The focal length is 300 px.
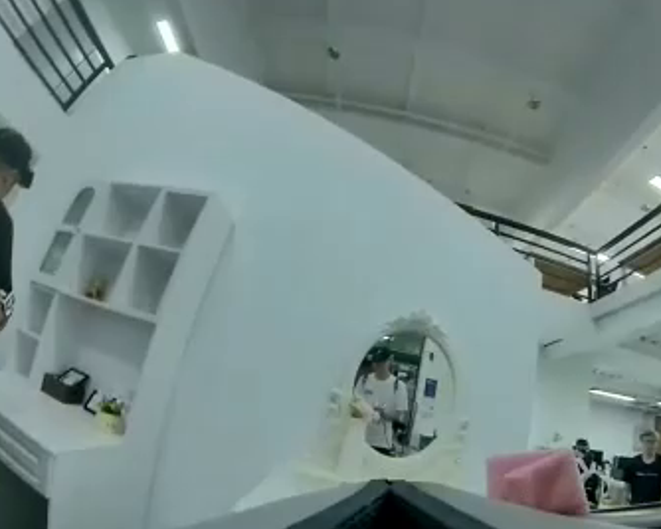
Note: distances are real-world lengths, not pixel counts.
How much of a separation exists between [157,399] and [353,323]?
946mm

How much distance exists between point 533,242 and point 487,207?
286.3 cm

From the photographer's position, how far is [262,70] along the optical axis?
5.138 metres

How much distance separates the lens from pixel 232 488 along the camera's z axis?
3.461 ft

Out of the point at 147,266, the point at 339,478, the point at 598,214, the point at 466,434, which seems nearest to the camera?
the point at 339,478

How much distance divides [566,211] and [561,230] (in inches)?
26.90

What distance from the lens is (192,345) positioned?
4.457 ft

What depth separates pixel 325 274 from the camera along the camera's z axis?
1.470 metres

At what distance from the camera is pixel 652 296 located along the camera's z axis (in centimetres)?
186.5

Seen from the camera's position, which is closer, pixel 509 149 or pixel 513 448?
pixel 513 448

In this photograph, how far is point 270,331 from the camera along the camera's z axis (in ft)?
4.465

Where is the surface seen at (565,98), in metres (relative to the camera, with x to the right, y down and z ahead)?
(3.330, -2.741, 3.549)

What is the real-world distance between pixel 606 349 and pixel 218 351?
14.817 feet

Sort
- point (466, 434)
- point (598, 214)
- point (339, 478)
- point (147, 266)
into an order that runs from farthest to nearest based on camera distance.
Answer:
1. point (598, 214)
2. point (147, 266)
3. point (466, 434)
4. point (339, 478)

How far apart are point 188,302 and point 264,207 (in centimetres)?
63.6

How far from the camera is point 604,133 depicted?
3.259 m

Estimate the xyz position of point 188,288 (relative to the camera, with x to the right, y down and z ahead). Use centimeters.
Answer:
(-65.1, 9.1, 135.1)

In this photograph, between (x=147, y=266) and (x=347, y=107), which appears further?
(x=347, y=107)

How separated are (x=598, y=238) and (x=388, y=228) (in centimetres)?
586.4

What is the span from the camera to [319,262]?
150.1cm

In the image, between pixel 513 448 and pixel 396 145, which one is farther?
pixel 396 145

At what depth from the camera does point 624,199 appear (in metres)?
3.826

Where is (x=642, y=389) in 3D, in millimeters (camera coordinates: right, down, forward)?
(6036, 2125, 3518)
